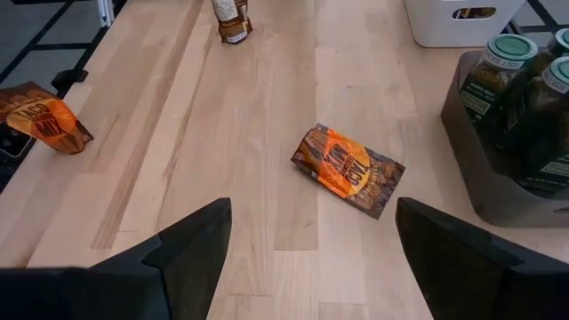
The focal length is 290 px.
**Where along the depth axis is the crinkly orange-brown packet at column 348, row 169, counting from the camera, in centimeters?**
34.1 centimeters.

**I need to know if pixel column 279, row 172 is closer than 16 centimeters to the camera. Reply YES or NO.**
NO.

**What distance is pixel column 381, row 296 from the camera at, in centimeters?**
27.6 centimeters.

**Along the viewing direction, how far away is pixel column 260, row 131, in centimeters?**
40.1 centimeters.

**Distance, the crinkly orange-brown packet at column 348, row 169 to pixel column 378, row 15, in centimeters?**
35.1 centimeters.

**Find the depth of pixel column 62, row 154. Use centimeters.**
40.7 centimeters.

